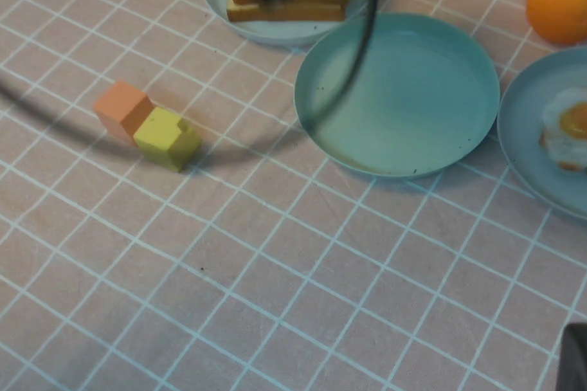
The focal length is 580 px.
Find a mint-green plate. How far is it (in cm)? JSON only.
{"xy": [413, 119], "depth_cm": 53.5}
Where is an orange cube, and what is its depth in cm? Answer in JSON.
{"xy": [124, 107], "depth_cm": 50.5}
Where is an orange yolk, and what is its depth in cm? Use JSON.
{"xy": [584, 121], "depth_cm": 51.2}
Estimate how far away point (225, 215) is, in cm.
49.6
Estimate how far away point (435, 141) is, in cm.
52.4
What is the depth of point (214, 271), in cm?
47.1
